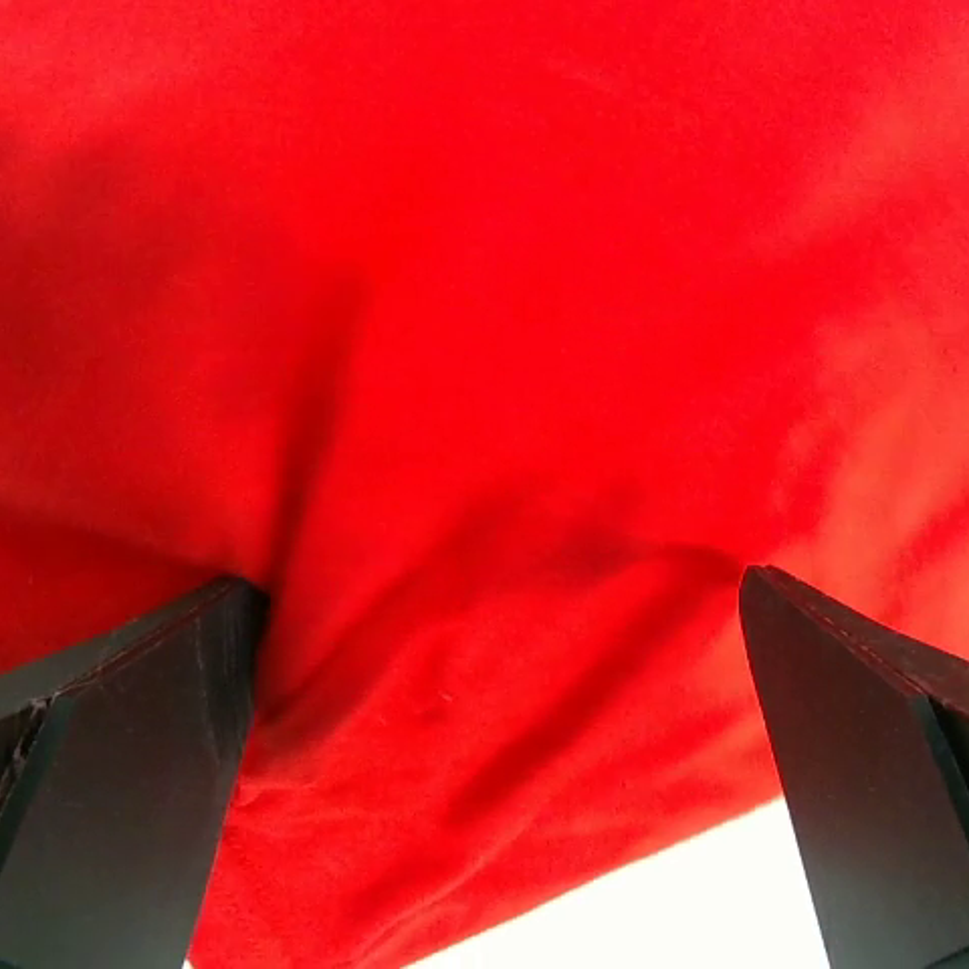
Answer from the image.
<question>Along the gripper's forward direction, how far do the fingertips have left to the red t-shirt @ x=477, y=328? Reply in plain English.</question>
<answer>In the pointing direction, the distance still to close between the jaws and the red t-shirt @ x=477, y=328 is 23mm.</answer>
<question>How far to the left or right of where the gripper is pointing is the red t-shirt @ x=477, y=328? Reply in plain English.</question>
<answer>To be in line with the red t-shirt @ x=477, y=328, the fingertips should slide 4mm to the left.</answer>
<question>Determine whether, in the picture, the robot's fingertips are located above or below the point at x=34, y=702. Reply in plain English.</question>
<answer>The robot's fingertips appear above the point at x=34, y=702 in the picture.</answer>
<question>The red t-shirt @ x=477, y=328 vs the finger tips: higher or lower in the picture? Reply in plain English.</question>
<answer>The red t-shirt @ x=477, y=328 is higher in the picture.</answer>
